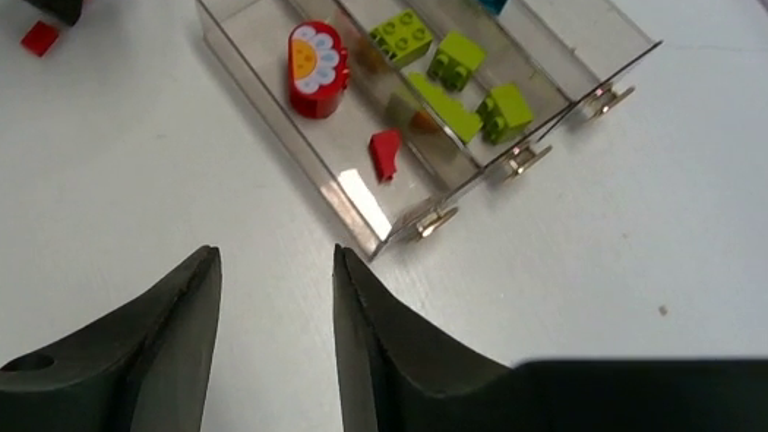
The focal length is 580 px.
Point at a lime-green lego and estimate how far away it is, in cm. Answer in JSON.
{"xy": [403, 35], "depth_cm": 42.9}
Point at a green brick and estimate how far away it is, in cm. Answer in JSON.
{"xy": [457, 57], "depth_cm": 41.1}
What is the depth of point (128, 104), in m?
0.435
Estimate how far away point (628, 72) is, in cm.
41.3
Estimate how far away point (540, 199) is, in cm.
41.5
